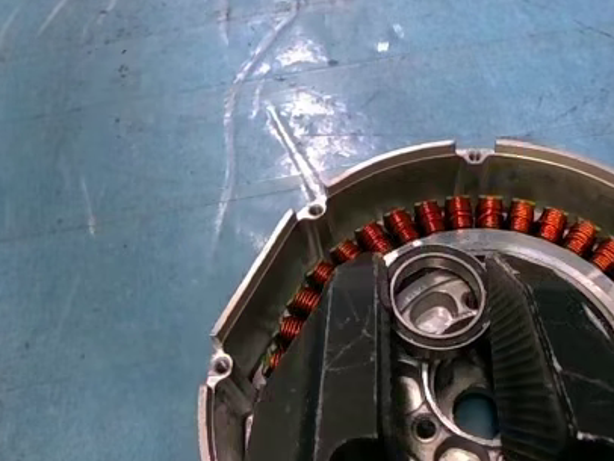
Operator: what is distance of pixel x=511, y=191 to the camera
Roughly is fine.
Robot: Its depth is about 12 cm.
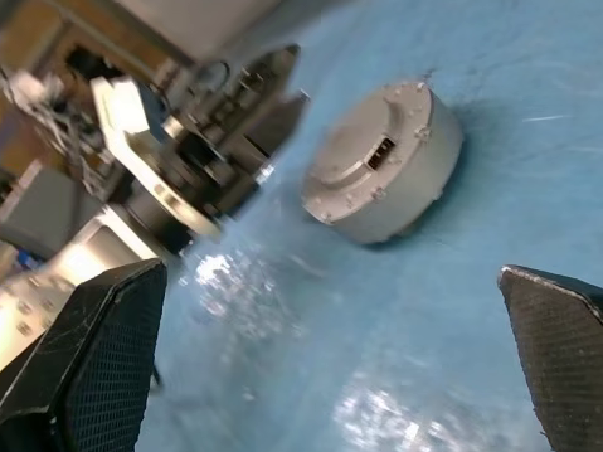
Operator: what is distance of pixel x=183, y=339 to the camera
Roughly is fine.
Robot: Its depth is about 41 cm.
